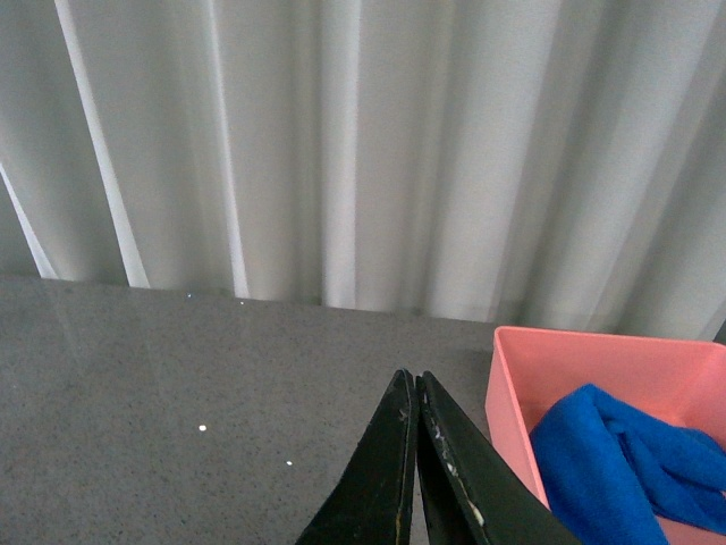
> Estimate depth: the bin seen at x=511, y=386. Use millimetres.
Somewhere near 406 mm.
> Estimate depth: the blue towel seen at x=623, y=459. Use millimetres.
Somewhere near 352 mm.
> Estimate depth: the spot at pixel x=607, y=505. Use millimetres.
Somewhere near 339 mm.
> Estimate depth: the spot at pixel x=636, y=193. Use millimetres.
Somewhere near 510 mm.
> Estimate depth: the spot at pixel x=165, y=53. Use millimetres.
Somewhere near 522 mm.
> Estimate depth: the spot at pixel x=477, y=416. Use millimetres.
Somewhere near 494 mm.
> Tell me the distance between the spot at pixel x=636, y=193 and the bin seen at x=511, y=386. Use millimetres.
The distance is about 283 mm.
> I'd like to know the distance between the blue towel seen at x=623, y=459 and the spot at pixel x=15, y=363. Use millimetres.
approx 654 mm
